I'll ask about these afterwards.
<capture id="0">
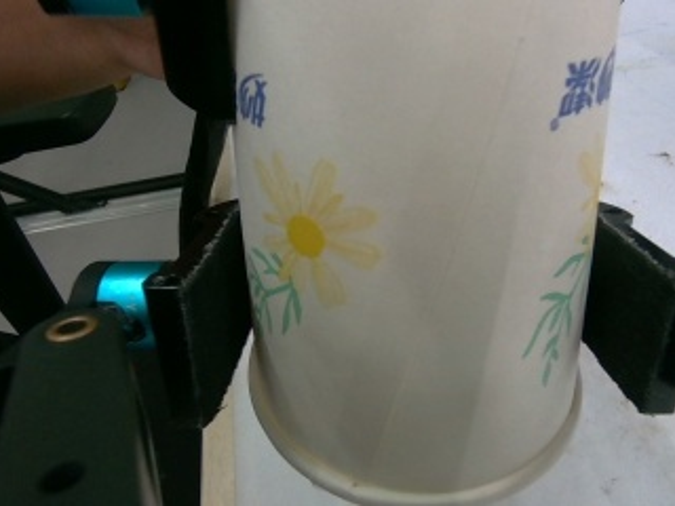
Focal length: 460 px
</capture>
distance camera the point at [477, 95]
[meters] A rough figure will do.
0.06m
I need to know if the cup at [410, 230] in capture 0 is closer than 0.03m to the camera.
no
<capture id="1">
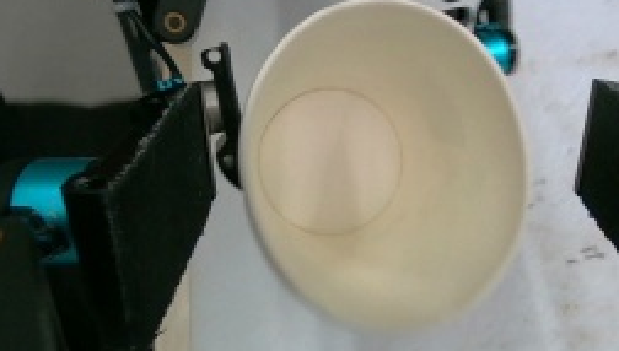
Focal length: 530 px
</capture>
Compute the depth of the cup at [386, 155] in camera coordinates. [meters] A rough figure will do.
0.15m
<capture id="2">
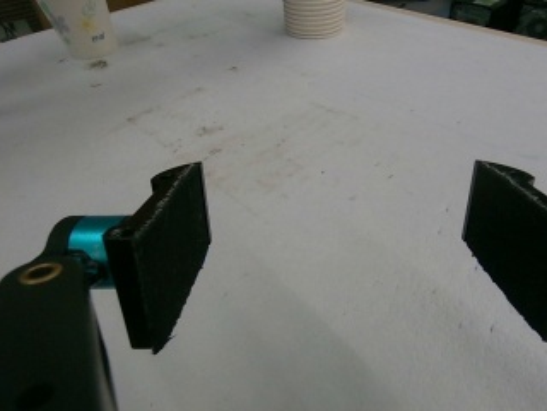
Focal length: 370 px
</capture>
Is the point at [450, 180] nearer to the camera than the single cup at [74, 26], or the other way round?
the point at [450, 180]
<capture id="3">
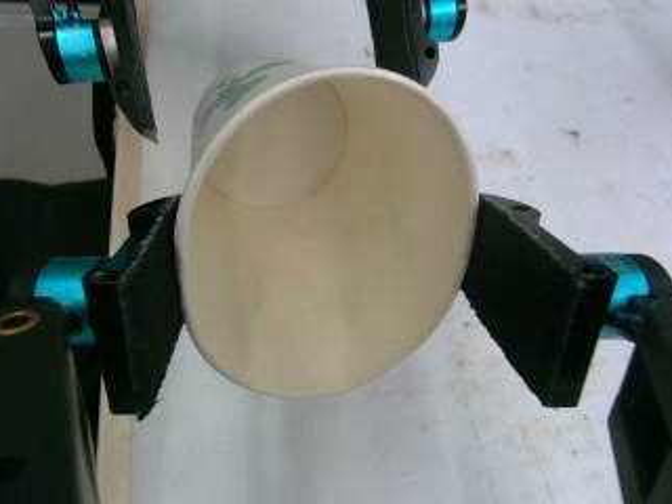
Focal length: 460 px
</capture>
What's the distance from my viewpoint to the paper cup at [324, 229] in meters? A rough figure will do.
0.15m
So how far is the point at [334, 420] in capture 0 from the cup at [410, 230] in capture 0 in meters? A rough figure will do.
0.04m
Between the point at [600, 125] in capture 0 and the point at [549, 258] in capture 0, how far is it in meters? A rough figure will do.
0.02m
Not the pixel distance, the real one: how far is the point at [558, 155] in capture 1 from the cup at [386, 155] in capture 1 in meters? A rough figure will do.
0.12m
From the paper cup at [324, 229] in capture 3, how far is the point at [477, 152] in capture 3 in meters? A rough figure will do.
0.16m
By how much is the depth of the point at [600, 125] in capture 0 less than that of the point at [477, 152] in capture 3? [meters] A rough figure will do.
0.20m
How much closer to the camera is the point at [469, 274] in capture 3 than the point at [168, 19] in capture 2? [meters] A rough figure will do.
0.40m
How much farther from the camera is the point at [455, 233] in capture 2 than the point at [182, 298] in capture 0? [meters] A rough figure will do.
0.12m
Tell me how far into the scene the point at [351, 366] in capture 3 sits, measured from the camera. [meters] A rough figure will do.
0.12m
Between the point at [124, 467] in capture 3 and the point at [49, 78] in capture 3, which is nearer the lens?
the point at [124, 467] in capture 3
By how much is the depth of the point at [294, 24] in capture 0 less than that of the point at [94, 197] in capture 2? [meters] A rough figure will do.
0.19m
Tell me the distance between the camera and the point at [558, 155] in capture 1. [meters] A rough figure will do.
0.23m
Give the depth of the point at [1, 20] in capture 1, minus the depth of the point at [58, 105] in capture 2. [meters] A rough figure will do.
0.86m
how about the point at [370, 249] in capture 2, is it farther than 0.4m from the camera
no
